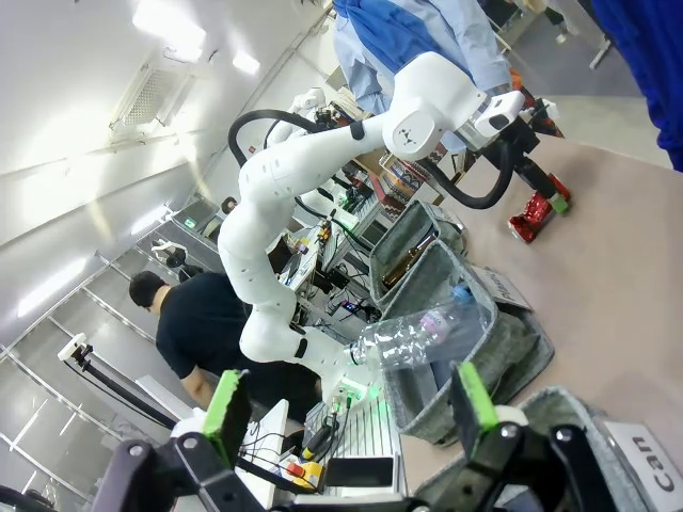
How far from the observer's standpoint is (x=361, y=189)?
2.645m

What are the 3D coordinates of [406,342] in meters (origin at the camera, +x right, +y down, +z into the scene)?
(0.100, 0.121, 0.588)

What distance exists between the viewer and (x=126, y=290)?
3.548 metres

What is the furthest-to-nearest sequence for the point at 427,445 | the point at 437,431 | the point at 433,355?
the point at 433,355
the point at 427,445
the point at 437,431

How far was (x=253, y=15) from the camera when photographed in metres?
3.325

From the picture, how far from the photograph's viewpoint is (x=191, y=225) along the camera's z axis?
473.8 centimetres

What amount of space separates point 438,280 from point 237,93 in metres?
4.555

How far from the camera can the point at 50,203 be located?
2.448 metres

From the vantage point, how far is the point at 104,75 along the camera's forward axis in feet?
6.942

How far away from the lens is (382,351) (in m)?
0.598

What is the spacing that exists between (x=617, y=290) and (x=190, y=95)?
4.006m

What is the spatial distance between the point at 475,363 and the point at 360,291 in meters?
2.301

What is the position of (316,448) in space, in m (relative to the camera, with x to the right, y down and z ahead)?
(-0.077, 0.560, 1.091)

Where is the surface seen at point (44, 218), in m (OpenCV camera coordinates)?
(-2.415, -0.382, 2.470)

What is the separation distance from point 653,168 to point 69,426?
345.1 centimetres

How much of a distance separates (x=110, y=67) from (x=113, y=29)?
333 millimetres

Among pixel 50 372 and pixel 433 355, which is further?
pixel 50 372

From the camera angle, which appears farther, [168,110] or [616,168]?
[168,110]

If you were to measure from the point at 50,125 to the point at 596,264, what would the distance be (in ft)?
9.450

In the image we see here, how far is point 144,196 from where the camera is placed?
4.017 metres

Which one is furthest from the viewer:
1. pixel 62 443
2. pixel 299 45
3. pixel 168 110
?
pixel 299 45

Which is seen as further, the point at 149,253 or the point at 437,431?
the point at 149,253

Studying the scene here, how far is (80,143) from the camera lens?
238.9 cm
